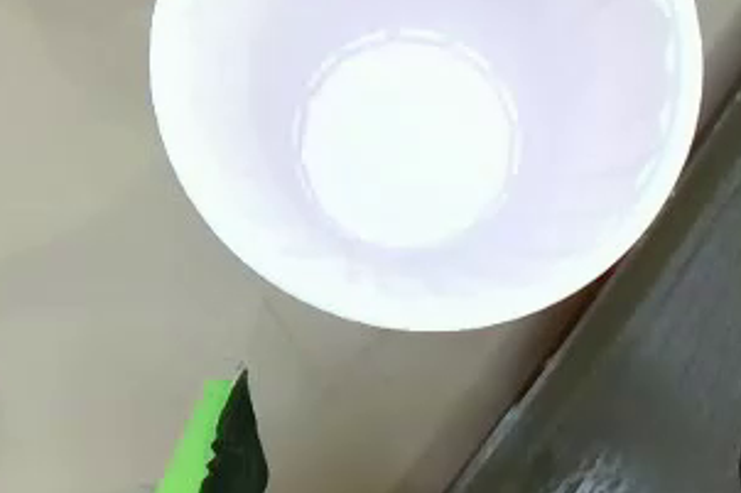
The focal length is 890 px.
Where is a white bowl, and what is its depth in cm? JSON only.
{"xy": [425, 40], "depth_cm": 24.5}
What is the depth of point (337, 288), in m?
0.15
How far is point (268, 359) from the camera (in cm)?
24.0
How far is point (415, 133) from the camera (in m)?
0.24
